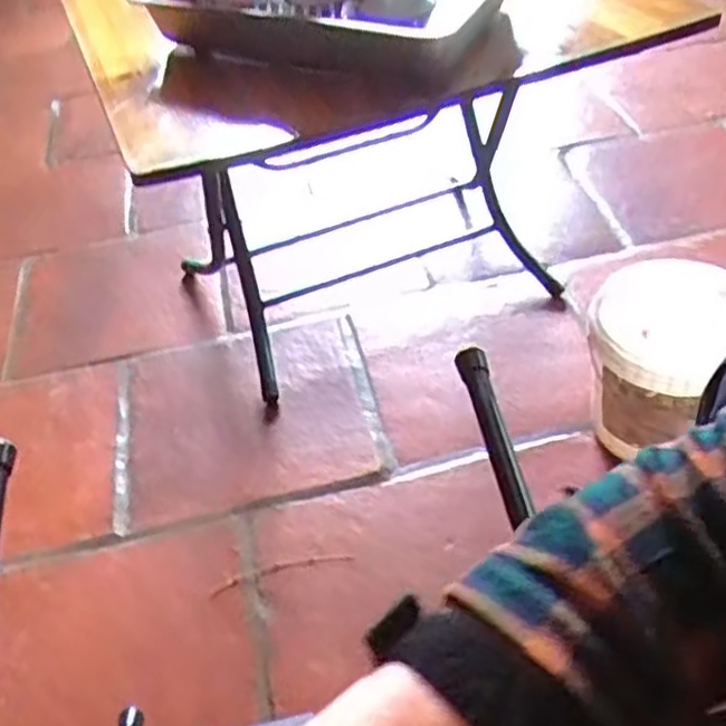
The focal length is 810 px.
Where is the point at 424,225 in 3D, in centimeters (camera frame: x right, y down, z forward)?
(11.5, -25.6, 148.7)

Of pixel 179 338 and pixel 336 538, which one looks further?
pixel 179 338

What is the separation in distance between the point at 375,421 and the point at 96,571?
1.302ft

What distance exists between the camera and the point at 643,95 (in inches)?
67.87

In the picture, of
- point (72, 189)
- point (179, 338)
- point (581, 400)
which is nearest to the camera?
point (581, 400)

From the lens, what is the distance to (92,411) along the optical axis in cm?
118.3

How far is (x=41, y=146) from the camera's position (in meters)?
1.791

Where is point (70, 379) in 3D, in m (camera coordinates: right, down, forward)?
(-0.442, 0.024, 1.237)

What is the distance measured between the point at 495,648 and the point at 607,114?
164.5 centimetres

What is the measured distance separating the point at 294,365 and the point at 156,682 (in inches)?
19.12

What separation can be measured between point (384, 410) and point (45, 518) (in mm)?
461

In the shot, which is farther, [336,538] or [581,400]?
[581,400]

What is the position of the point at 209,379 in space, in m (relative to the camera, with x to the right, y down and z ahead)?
(-0.226, 0.024, 1.198)

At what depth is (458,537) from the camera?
0.963 metres

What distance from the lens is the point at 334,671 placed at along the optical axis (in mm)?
849

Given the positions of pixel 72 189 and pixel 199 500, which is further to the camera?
pixel 72 189

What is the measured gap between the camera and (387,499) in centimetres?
102.3

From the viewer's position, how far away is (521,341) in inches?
48.17

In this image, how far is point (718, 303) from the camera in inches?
39.88

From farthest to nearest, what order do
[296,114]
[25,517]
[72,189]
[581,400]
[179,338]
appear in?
[72,189] → [179,338] → [581,400] → [25,517] → [296,114]

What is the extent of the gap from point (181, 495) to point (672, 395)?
62.3 cm

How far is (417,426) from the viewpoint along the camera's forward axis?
1.102m

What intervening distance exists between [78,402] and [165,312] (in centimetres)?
21.9
